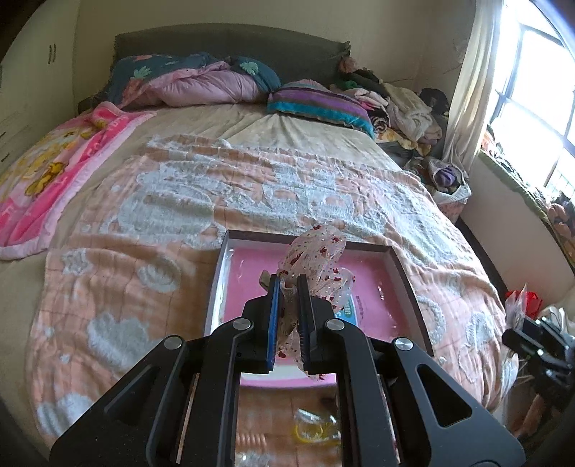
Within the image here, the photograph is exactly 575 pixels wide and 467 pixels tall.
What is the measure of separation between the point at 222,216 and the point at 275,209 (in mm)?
113

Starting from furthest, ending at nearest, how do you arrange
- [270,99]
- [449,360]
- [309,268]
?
[270,99] > [449,360] > [309,268]

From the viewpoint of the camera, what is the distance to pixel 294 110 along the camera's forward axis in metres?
1.020

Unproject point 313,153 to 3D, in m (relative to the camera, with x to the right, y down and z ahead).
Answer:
(0.090, -0.257, 0.721)

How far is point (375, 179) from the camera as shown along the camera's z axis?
2.224ft

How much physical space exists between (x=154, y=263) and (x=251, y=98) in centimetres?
110.7

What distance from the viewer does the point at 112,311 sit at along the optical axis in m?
0.223

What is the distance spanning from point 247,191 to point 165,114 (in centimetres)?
78.3

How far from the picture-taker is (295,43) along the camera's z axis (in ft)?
4.560

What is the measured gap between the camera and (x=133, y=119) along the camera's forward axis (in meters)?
0.728

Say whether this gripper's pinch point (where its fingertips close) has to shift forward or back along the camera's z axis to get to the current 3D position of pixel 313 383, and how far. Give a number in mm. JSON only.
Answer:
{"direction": "forward", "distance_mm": 69}

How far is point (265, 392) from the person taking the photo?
0.677ft

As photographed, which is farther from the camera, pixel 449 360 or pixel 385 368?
pixel 449 360

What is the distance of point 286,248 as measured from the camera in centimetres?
36.7

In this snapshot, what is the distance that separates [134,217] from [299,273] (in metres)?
0.388

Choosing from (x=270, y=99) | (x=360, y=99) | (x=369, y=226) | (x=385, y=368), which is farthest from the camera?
(x=360, y=99)

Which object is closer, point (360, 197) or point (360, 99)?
point (360, 197)

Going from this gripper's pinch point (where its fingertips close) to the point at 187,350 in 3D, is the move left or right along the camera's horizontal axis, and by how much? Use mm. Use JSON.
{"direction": "left", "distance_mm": 35}

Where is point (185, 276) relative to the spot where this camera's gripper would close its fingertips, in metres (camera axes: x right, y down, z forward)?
(-0.145, 0.034, 0.161)

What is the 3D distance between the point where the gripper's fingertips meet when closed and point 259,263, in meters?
0.221

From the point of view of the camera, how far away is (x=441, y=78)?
1.347 m

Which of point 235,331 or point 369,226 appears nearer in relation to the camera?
point 235,331

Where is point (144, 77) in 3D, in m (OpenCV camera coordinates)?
(-0.712, -0.755, 0.737)

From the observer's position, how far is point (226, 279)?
12.26 inches

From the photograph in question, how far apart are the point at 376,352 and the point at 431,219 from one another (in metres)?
0.653

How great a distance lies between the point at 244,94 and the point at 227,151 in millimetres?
698

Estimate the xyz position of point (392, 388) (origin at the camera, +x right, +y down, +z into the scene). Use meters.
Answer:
(0.035, 0.052, 0.052)
